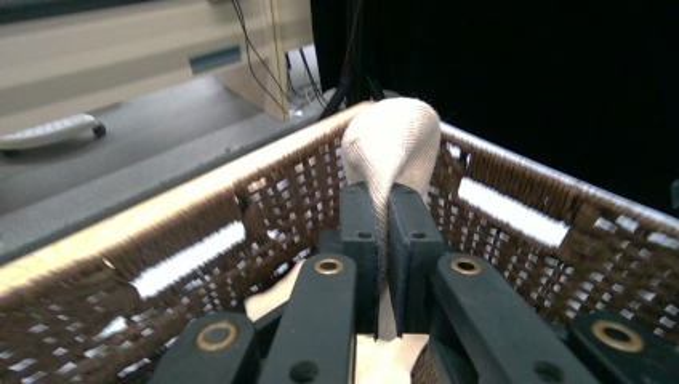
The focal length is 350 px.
1. How much deeper does point x=558, y=48 sit in the image than point x=450, y=221? (in cm)
73.1
2. From point x=140, y=351, how far is point x=606, y=226? (in cm)
30.4
3. Is point x=593, y=71 less than 60 centimetres out from the lens? Yes or no?
No
4. I'm trying to figure out if point x=606, y=226 or point x=377, y=87 is closer to the camera. Which?
point x=606, y=226
5. What depth would a depth sensor at the camera report for point x=140, y=351? (in cm)
22.7
